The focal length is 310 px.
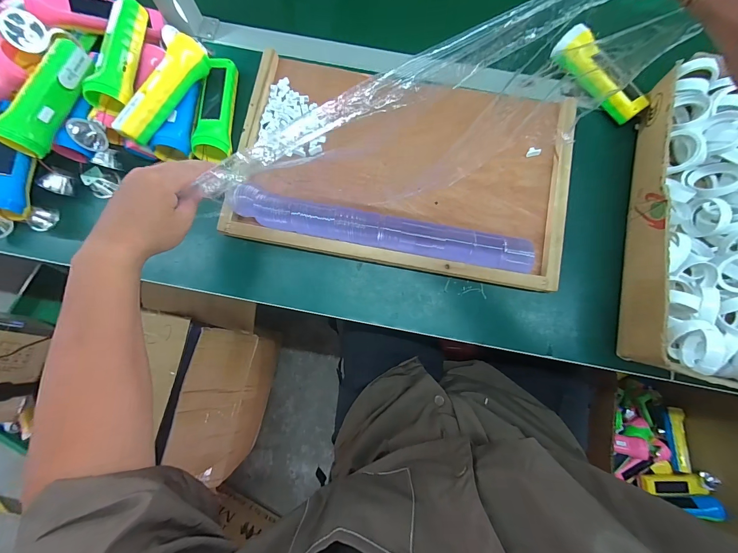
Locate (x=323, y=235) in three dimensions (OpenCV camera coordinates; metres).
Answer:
(-0.061, -0.055, 0.421)

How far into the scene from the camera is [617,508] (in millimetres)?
252

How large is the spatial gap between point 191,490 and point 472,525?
25.0 cm

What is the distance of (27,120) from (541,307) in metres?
0.713

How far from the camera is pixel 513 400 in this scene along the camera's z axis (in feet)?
1.597

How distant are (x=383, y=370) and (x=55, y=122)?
0.561 meters

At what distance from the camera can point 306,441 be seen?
3.549 ft

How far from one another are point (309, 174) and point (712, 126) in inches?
21.92

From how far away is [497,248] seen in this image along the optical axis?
0.405 m

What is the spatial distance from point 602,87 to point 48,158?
2.585 feet

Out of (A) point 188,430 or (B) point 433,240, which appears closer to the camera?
(B) point 433,240

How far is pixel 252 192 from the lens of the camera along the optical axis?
1.373 feet

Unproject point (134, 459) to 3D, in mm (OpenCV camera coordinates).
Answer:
(-212, 165, 282)

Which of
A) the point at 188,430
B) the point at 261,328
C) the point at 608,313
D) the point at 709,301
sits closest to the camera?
the point at 709,301

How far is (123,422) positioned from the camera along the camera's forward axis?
27.5cm

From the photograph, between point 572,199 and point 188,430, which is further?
point 188,430

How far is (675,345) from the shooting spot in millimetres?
391

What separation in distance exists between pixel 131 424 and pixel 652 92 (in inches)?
30.67

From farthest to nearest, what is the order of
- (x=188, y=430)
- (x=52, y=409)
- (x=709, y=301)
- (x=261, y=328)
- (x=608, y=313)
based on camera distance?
(x=261, y=328) > (x=188, y=430) > (x=608, y=313) > (x=709, y=301) > (x=52, y=409)

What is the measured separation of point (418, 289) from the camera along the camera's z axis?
44.6 cm

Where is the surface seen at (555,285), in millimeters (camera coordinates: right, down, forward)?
(254, 12, 426)

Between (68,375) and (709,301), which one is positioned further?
(709,301)

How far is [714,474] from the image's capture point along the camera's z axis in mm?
776
